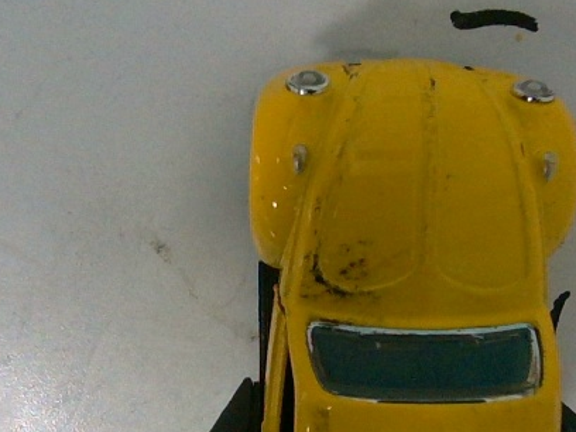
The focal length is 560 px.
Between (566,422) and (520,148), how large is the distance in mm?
39

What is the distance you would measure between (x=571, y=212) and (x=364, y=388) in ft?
0.130

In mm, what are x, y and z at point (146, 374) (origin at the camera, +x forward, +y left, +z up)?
(104, 26, -30)

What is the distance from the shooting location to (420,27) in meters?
0.098

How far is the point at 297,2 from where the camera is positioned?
0.317ft

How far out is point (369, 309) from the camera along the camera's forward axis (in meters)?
0.072

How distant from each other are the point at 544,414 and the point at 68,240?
8.1cm

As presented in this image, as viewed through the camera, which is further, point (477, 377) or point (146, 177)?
point (146, 177)

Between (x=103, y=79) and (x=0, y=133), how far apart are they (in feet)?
0.065

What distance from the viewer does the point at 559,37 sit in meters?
0.100

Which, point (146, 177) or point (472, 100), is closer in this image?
point (472, 100)

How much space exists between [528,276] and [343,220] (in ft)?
0.085

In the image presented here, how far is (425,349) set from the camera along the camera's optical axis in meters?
0.070

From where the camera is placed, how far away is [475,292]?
7.2cm

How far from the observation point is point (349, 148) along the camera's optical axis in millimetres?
74

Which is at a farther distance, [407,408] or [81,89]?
[81,89]

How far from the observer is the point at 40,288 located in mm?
101

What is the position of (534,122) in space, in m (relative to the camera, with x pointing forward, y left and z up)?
(0.079, -0.035, 0.013)

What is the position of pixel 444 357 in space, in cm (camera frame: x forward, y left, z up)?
(7.0, -2.0, -1.8)

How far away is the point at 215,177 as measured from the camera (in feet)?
0.325
